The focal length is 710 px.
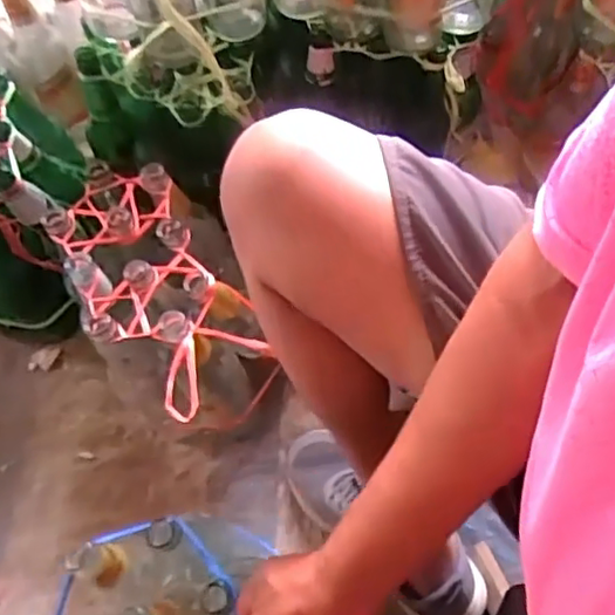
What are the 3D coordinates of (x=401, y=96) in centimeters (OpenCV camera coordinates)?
(11.9, -26.1, 87.5)

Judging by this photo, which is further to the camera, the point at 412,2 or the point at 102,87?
the point at 102,87

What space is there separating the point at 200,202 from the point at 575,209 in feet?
2.007

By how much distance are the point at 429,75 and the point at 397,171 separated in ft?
1.379

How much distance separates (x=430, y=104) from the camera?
2.925 ft

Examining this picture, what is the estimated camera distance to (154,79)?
0.882 m

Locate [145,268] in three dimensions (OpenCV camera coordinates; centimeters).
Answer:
(-15.7, -3.9, 72.4)

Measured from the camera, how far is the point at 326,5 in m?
0.800

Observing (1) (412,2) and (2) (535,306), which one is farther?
(1) (412,2)

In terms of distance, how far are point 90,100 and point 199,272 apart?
0.305m

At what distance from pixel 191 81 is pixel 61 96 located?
30.4 centimetres

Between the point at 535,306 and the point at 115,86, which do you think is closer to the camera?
the point at 535,306

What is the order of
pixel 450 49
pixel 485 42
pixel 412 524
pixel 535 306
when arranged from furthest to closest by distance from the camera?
pixel 485 42 > pixel 450 49 > pixel 412 524 > pixel 535 306

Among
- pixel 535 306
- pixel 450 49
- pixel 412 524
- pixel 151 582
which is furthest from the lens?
pixel 450 49

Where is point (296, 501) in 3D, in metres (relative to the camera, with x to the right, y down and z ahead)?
(-0.009, 0.230, 0.842)

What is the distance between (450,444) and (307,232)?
0.172 metres

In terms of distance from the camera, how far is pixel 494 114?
3.467 feet

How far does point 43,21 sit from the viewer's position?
102.4 cm

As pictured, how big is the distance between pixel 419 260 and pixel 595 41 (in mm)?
494

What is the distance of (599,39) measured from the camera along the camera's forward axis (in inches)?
31.26

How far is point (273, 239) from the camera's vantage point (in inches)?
19.99

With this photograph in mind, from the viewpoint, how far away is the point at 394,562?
48.2 cm

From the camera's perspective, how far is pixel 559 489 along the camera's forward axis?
12.28 inches
